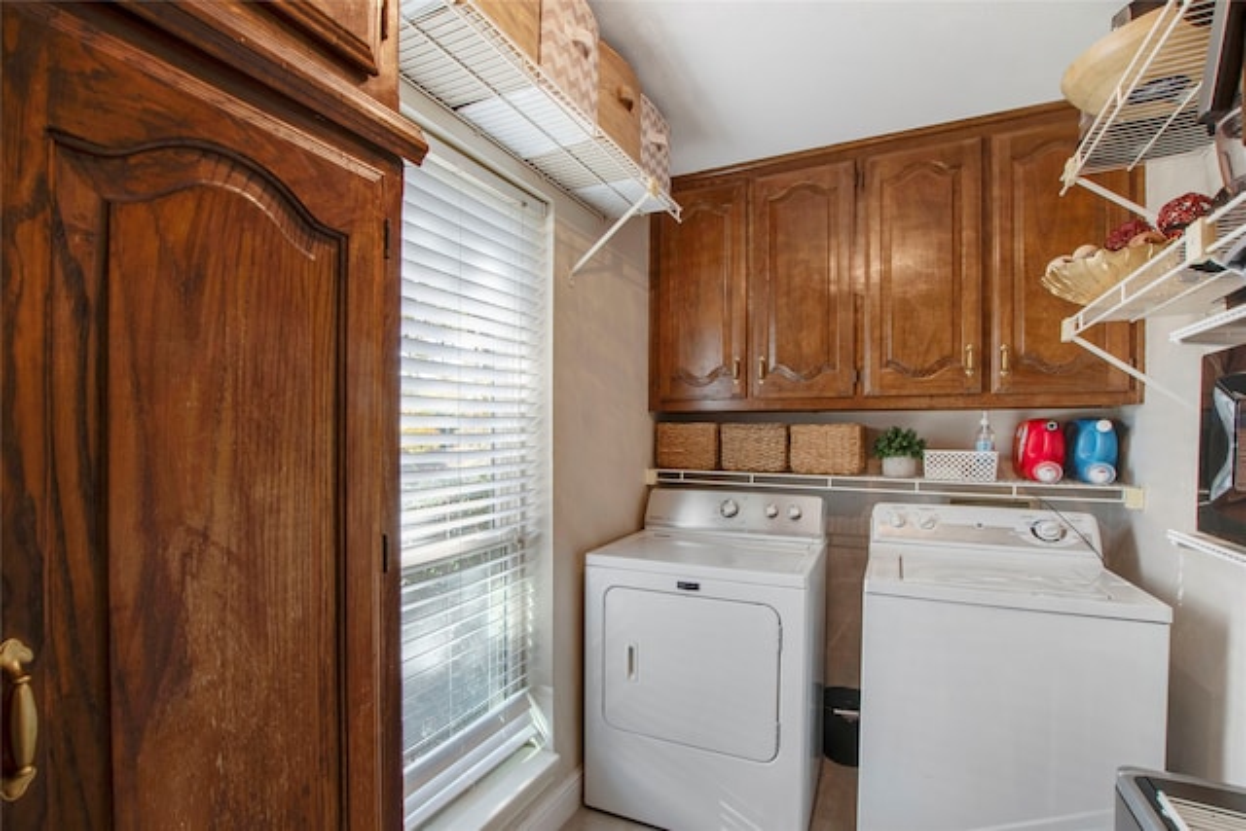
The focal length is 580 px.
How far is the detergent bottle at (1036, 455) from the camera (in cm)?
210.2
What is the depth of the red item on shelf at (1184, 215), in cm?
109.4
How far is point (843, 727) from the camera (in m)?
2.363
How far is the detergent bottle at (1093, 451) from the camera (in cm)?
200.0
